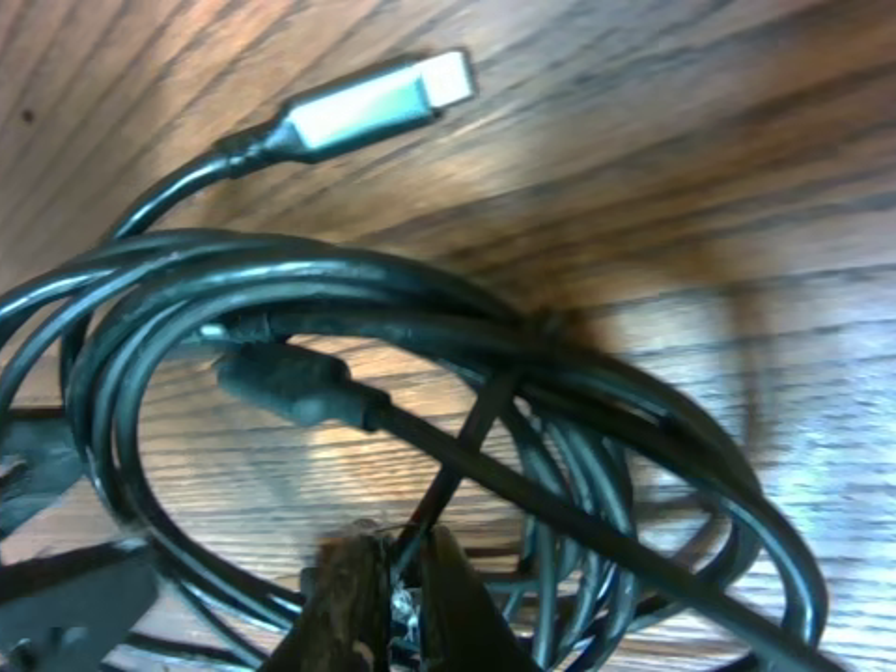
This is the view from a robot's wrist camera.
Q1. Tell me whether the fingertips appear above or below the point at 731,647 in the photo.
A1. above

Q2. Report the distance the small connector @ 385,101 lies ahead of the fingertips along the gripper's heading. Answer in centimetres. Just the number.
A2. 3.7

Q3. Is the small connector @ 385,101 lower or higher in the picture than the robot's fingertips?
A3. higher

